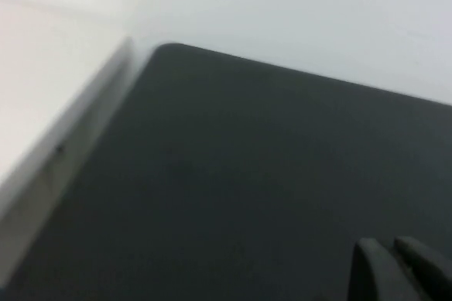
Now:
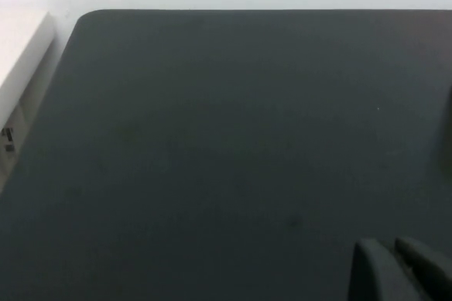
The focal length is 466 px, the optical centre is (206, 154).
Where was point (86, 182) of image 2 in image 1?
[135, 213]
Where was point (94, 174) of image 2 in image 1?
[144, 206]
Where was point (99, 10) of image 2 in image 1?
[177, 43]
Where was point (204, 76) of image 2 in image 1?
[261, 132]
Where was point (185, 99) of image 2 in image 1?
[239, 151]
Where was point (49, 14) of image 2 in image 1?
[128, 35]
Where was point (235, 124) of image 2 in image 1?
[282, 188]
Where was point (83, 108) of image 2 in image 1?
[144, 138]
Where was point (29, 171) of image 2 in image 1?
[86, 188]
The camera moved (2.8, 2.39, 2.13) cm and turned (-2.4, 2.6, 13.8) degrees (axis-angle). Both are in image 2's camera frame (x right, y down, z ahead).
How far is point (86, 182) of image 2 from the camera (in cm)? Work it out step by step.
In image 1: (135, 213)
Lens distortion: small
With the camera's turn undone = (135, 213) rotated by (2.4, -2.6, -13.8) degrees = (128, 212)
Disparity in x = 128 - 86 = 42 px
Pixels from centre = 128 - 206 = -78 px
Depth = (focal length · move right - pixels from centre · move ahead) / disparity = (466 · 2.8 - (-78) · 2.13) / 42 = (1304.8 - (-166.14)) / 42 = 1470.94 / 42 = 35.0 cm
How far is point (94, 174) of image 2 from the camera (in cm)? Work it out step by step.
In image 1: (144, 206)
Lens distortion: small
With the camera's turn undone = (144, 206) rotated by (2.4, -2.6, -13.8) degrees = (135, 203)
Disparity in x = 135 - 94 = 41 px
Pixels from centre = 135 - 206 = -71 px
Depth = (focal length · move right - pixels from centre · move ahead) / disparity = (466 · 2.8 - (-71) · 2.13) / 41 = (1304.8 - (-151.23)) / 41 = 1456.03 / 41 = 35.5 cm
